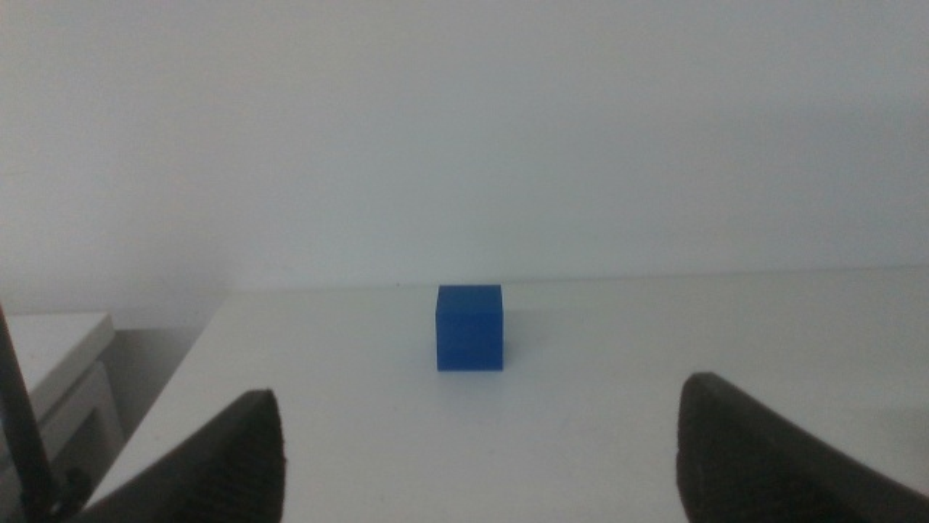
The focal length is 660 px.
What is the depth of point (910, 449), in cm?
40.9
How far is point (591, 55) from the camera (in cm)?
56.6
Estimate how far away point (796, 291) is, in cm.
62.0
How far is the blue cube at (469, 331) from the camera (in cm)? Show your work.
Real size ≈ 6.6 cm
Opposite edges: (468, 287), (470, 369)
Size in the image = √((470 − 468)² + (369 − 287)²) = 82 px
Distance = focal length × real size ÷ size in the image = 660 × 6.6 ÷ 82 = 53.1 cm
